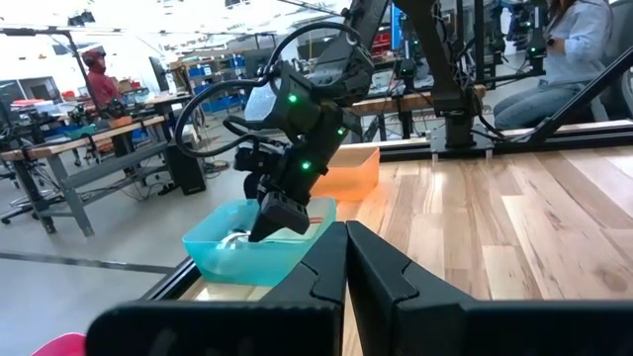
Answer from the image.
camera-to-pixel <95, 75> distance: 3.55 metres
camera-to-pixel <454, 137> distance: 0.70 metres
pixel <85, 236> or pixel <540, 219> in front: pixel <540, 219>
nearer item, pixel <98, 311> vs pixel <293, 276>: pixel <293, 276>
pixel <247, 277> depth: 0.40 metres
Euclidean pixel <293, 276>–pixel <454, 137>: 0.71 metres
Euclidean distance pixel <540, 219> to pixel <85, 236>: 3.57 metres
